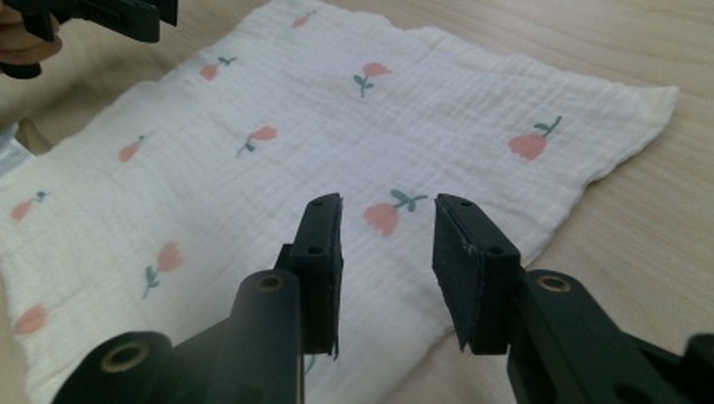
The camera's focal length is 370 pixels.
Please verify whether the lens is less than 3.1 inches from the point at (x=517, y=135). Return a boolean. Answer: false
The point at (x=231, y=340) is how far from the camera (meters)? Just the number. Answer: 0.055
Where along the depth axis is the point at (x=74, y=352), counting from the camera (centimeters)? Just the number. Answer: 16.5
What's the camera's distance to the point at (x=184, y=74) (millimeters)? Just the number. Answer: 281
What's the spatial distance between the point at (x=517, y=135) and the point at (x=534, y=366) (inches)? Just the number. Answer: 5.2
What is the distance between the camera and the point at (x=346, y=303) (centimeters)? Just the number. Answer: 14.6
